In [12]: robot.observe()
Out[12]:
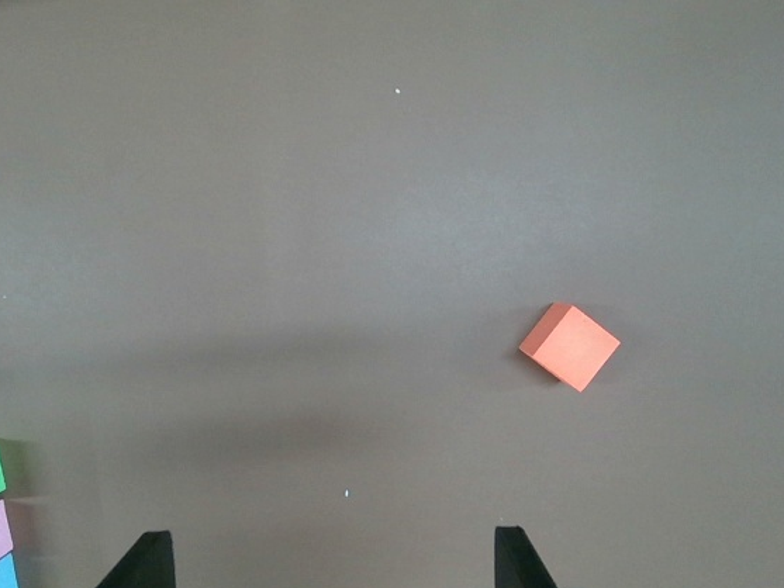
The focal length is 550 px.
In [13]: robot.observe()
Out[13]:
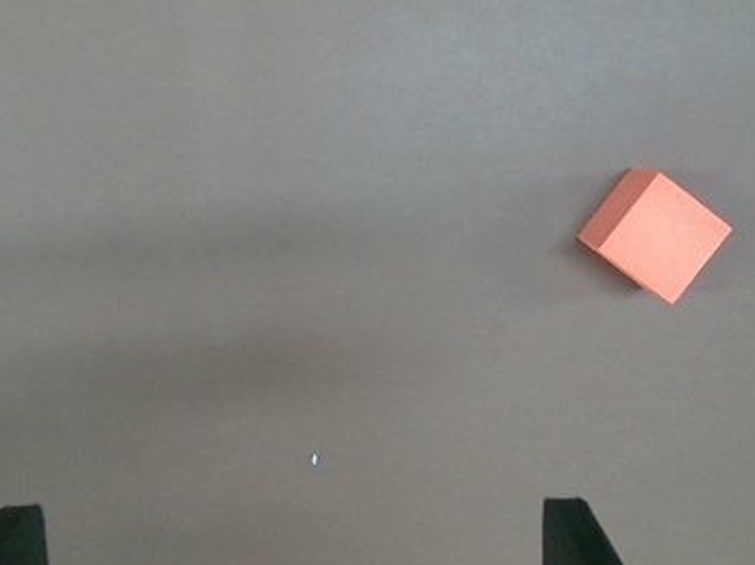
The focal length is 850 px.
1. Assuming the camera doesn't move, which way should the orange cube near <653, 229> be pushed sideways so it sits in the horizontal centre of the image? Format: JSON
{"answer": "left"}
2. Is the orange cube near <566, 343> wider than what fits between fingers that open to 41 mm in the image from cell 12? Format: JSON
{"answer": true}
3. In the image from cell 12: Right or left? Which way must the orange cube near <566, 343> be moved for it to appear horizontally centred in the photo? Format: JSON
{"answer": "left"}
